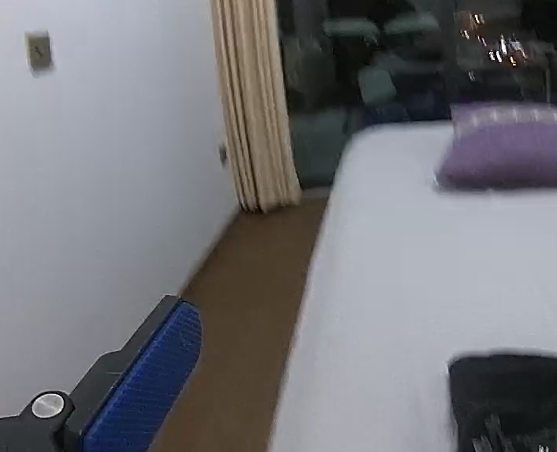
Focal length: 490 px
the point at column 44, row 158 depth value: 106.0 centimetres
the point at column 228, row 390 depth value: 141.5 centimetres
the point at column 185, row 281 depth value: 184.5 centimetres
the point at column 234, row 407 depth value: 134.9 centimetres
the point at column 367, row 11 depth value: 269.7 centimetres
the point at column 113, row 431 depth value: 9.0 centimetres
